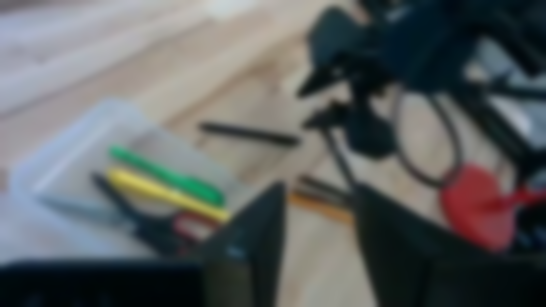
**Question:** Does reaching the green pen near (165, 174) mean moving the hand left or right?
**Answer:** Left

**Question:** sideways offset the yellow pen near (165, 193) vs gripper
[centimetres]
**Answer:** 15.1 cm left

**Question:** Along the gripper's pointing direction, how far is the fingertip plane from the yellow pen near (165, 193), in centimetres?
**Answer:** About 19.3 cm

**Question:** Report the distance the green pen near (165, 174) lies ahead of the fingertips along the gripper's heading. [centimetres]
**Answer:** About 20.8 cm

